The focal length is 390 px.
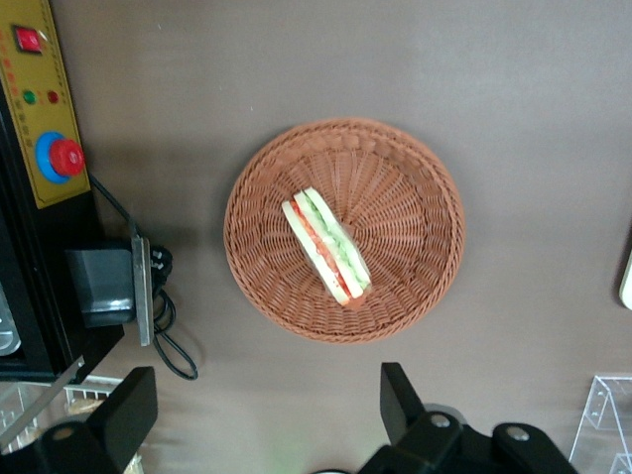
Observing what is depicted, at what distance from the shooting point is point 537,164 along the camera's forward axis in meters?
0.478

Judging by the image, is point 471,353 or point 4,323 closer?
point 4,323

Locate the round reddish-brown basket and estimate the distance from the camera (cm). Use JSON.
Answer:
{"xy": [406, 197], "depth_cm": 49.0}

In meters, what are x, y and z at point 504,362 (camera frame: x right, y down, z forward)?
(0.289, 0.193, 0.582)

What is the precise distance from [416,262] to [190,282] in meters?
0.323

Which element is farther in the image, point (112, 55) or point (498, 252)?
point (498, 252)

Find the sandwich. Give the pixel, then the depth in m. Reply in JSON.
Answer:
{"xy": [326, 248], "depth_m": 0.444}

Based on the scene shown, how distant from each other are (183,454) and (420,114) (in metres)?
0.692

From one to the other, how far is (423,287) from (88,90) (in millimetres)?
490

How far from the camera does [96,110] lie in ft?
1.596

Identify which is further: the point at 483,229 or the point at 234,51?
the point at 483,229

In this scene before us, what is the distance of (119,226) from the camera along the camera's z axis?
21.19 inches

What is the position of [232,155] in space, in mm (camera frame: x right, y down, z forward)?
(-107, -105, 497)

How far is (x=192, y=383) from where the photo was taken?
2.067 feet

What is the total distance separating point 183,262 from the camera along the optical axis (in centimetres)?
55.3

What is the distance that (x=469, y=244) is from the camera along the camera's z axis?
1.705ft

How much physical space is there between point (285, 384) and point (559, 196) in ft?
1.584

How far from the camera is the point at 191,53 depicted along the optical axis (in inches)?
18.02

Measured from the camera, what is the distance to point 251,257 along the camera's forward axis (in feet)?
1.670
